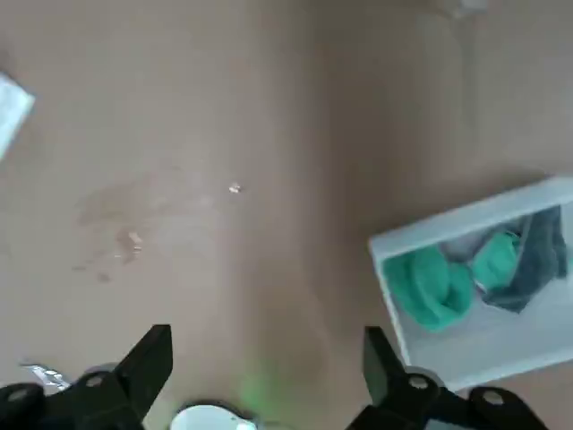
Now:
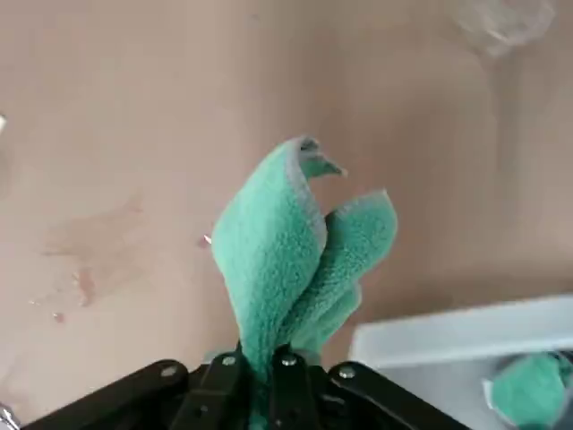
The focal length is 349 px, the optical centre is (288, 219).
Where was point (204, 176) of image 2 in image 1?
[236, 131]
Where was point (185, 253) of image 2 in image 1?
[222, 200]
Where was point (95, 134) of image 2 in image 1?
[130, 103]
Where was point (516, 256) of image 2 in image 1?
[480, 167]
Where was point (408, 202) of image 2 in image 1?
[402, 135]
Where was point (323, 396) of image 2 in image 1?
on the gripper
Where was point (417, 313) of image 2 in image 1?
[413, 221]
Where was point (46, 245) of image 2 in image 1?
[85, 211]
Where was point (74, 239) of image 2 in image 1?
[115, 202]
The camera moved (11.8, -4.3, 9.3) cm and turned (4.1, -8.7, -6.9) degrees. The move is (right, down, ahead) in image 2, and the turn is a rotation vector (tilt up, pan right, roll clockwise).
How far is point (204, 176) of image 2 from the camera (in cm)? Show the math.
Match in image 1: (236, 131)
Lens distortion: small
With the camera's turn undone = (236, 131) rotated by (-4.1, 8.7, 6.9) degrees = (299, 155)
Shift in x = 299 − 204 = 95 px
Pixels from centre = 299 − 288 = 11 px
Depth = (focal length × move right − pixels from centre × move ahead) ÷ shift = (349 × 11.8 − 11 × 9.3) ÷ 95 = (4118.2 − 102.3) ÷ 95 = 4015.9 ÷ 95 = 42.3 cm
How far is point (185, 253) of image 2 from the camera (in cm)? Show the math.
Match in image 1: (222, 200)
Lens distortion: small
With the camera's turn undone = (222, 200) rotated by (-4.1, 8.7, 6.9) degrees = (277, 221)
Shift in x = 277 − 185 = 92 px
Pixels from centre = 277 − 288 = -11 px
Depth = (focal length × move right − pixels from centre × move ahead) ÷ shift = (349 × 11.8 − (-11) × 9.3) ÷ 92 = (4118.2 − (-102.3)) ÷ 92 = 4220.5 ÷ 92 = 45.9 cm
